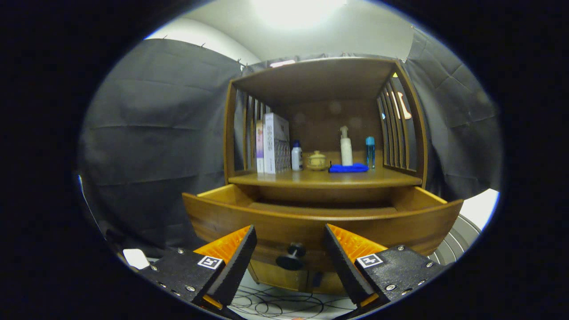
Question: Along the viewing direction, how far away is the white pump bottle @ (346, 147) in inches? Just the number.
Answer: 21.5

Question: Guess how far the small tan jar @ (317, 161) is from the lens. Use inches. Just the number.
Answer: 21.6

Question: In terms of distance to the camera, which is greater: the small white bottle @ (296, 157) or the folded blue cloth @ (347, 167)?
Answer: small white bottle

